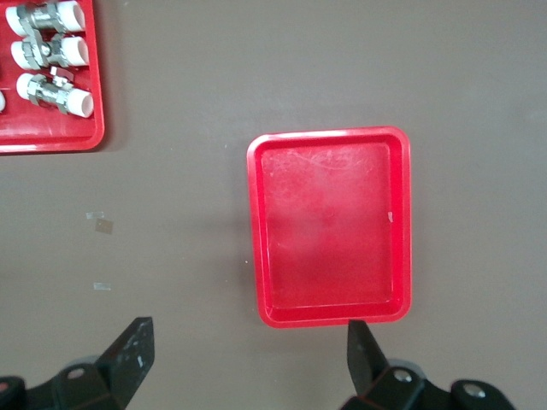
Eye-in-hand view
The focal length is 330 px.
Distance, the tray seen at (329, 231) to the surface at (514, 335)? Measure in metres. Answer in JSON.
Answer: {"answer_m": 0.40}
Estimate, in the real 3D scene, the distance from the surface at (314, 334) to the surface at (28, 104). Measure in metres. Answer in JSON.
Answer: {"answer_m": 0.64}
Does the tray seen at (329, 231) sit beyond the 0.26 meters mark from the camera? Answer in JSON.
Answer: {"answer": true}
What distance separates the surface at (478, 237) from the surface at (329, 202)? Measure in metres. Answer in JSON.
Answer: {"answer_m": 0.27}
What's the camera depth reading for the surface at (234, 314)? Measure in metres. Answer in JSON.
Answer: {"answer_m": 0.60}
camera to the surface at (28, 104) distance pls
Measure in metres. Answer in JSON.
Answer: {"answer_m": 0.55}
Has the surface at (478, 237) got more than 0.24 meters of space between it and the camera? Answer in JSON.
Answer: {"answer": true}
